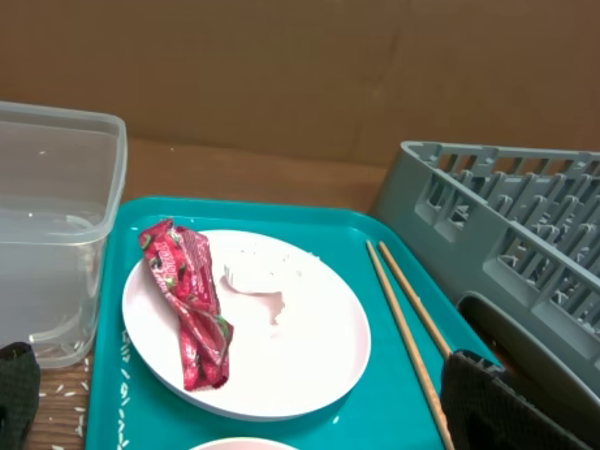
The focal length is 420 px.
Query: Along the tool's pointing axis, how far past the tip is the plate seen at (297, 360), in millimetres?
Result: 157 millimetres.
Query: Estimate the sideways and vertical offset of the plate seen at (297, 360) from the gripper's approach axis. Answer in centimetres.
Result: 4 centimetres right, then 15 centimetres down.
